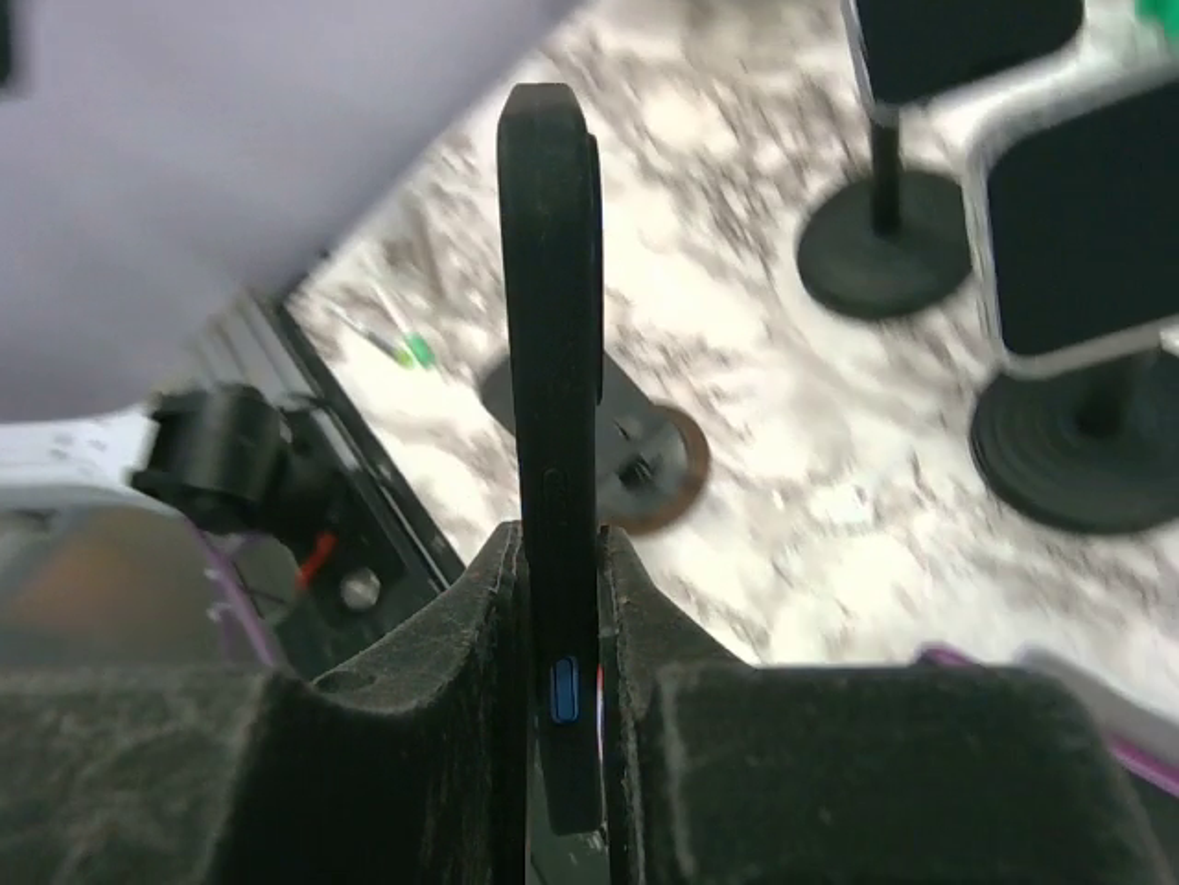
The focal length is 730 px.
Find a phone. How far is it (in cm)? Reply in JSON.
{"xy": [1152, 775], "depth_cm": 30.6}
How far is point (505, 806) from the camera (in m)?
0.091
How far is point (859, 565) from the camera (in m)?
0.392
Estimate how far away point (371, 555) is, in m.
0.526
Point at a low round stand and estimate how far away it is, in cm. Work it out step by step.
Pixel: (881, 247)
Edge pixels: (845, 313), (936, 174)
Span in pixels = sqrt((936 - 845)^2 + (313 - 174)^2) = 166 px
Real span ≈ 10.5 cm
Distance from the camera = focal length * real span / span in pixels = 730 * 10.5 / 166 = 46.2 cm
